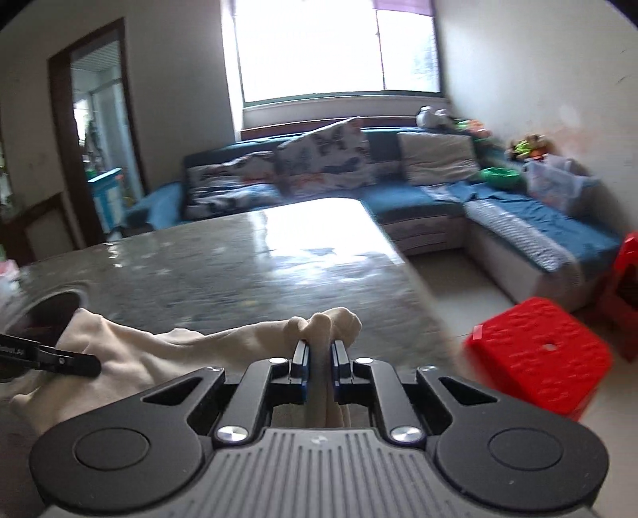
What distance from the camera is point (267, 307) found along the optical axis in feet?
1.03

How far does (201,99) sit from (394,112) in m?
1.75

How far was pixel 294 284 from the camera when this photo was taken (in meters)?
0.35

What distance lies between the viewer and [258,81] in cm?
229.2

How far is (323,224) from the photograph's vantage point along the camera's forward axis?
1.639 feet

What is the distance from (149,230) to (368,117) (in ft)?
6.37

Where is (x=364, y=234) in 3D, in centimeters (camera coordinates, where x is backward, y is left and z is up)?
(-44.8, -6.9, 6.6)

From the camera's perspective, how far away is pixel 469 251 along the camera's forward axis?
5.163ft

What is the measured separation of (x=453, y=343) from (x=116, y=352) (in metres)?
0.28

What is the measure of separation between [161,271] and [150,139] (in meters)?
2.01

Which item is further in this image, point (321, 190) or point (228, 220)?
point (321, 190)

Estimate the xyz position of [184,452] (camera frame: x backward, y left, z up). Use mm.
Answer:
(-48, 27, -36)

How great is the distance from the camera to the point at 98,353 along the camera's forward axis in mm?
197

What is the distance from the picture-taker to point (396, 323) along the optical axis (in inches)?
10.61

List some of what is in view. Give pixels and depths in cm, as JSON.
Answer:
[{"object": "doorway", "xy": [100, 132], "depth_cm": 292.6}, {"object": "red stool", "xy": [538, 355], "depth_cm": 42.2}, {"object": "blue sofa", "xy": [419, 195], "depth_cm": 163.1}]

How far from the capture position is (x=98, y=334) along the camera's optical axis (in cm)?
21.4

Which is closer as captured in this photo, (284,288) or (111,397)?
(111,397)

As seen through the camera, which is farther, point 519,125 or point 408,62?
point 408,62
